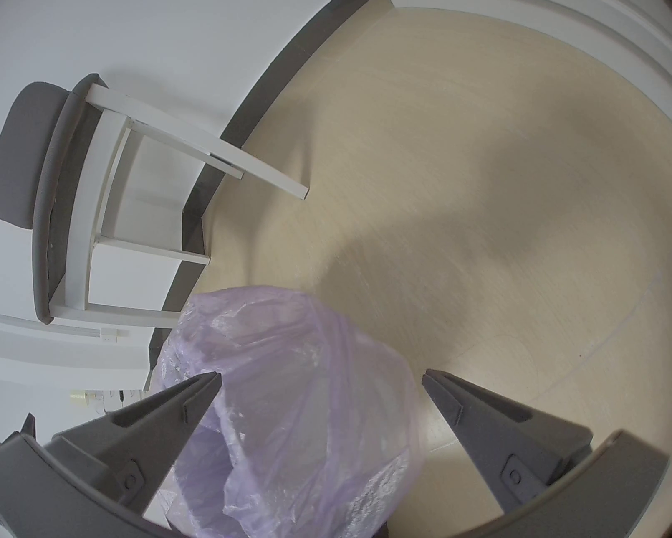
(1) Distance of the point at (456, 442) from the lens? Roughly is fine. Write numbers in words.
Solution: Twenty-one centimetres
(2) Order the point at (143, 363) and the point at (447, 164) by distance to the camera: which is closest?
Solution: The point at (447, 164)
(3) Taking the point at (466, 228) as the reference, how far behind it is the point at (138, 354) in depth? Roughly is fine. Write numbers in words.
Solution: Sixty-three centimetres
(4) The point at (420, 303) is how far from the camera? Roughly is fine. Write numbers in words.
Solution: Twenty-eight centimetres
